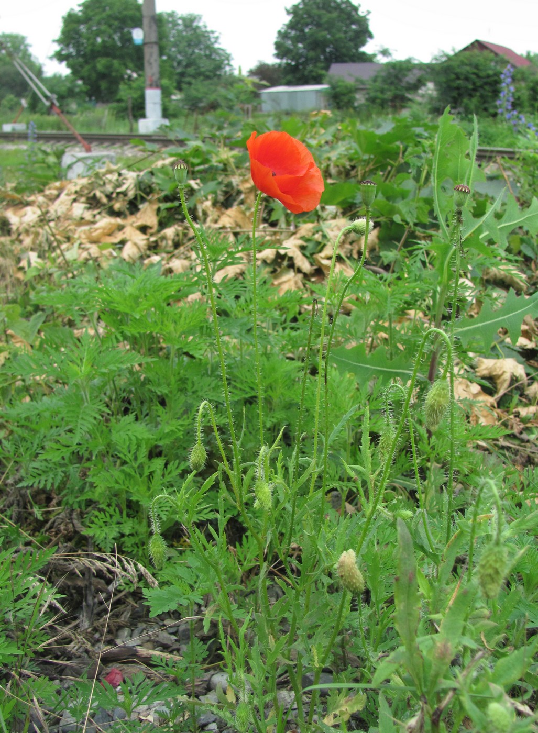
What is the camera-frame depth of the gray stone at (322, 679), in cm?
57.0
